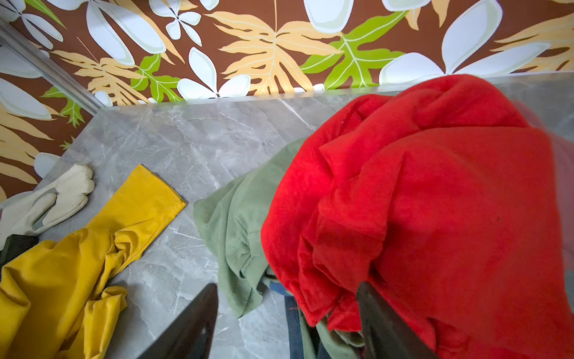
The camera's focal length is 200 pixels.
What distance is the point at (x=385, y=139) from the camera at?
Answer:
Roughly 5.4 inches.
distance from camera to the bright red cloth located at (x=435, y=202)?
Answer:
Roughly 4.5 inches.
How distant is the bright red cloth located at (x=435, y=202) from the olive-green cloth located at (x=239, y=217)?
Answer:
Roughly 6.9 inches.
Distance, the point at (x=62, y=218) to the point at (x=385, y=139)?
Answer:
Roughly 24.3 inches.
camera to the olive-green cloth located at (x=239, y=217) distance pls
Answer:
Roughly 8.7 inches.
